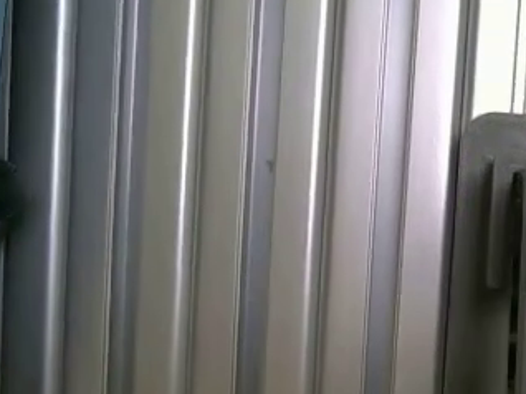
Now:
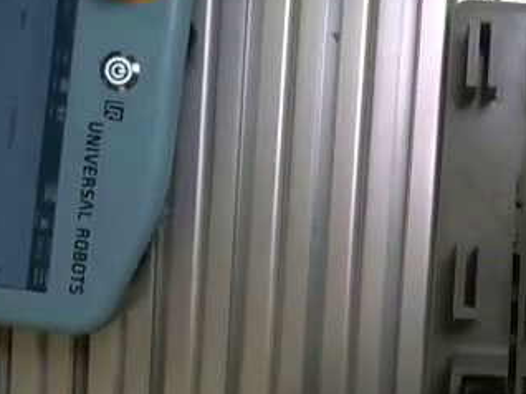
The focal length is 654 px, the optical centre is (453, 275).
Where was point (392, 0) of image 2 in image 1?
[362, 110]
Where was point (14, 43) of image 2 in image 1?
out of view
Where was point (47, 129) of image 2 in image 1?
out of view
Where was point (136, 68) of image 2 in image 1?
out of view
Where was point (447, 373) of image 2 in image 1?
out of view
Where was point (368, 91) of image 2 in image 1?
[321, 263]
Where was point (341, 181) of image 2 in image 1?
out of view
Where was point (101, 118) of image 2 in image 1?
out of view
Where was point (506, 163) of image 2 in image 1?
out of view
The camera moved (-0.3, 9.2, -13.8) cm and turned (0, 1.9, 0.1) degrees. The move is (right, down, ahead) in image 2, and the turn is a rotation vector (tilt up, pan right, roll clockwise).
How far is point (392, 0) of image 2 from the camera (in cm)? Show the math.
Same point in image 1: (362, 110)
Lens distortion: small
With the camera's turn undone = (362, 110) rotated by (0, -1.9, -0.1) degrees = (339, 109)
Shift in y = 109 - 0 = 109 px
Pixels from centre = 109 - 275 = -166 px
Depth = (focal length * move down - pixels from centre * move ahead) / shift = (654 * 9.2 - (-166) * (-13.8)) / 109 = (6016.8 - 2290.8) / 109 = 3726 / 109 = 34.2 cm
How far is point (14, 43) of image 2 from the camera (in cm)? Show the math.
Same point in image 1: out of view, so can't triangulate
Depth by eye ~ 29.2 cm
